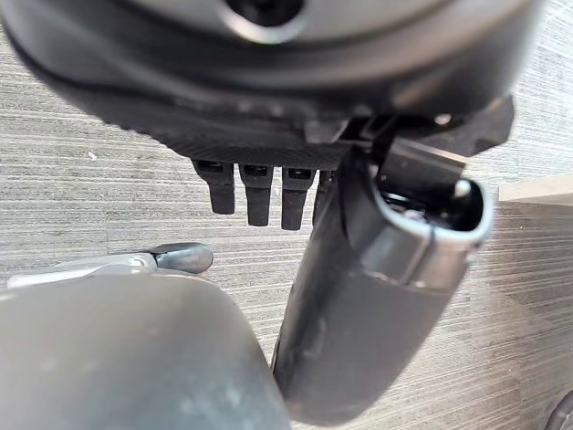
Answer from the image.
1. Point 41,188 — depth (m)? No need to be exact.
That's 0.54 meters.
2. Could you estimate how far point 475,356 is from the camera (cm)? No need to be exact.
About 80 centimeters.
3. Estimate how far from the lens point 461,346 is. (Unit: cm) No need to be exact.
About 79 centimeters from the camera.
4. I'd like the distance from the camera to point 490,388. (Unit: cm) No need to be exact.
About 81 centimeters from the camera.
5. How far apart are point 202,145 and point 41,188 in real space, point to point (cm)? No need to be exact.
61 centimeters or so.
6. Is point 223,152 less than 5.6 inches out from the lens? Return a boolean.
True
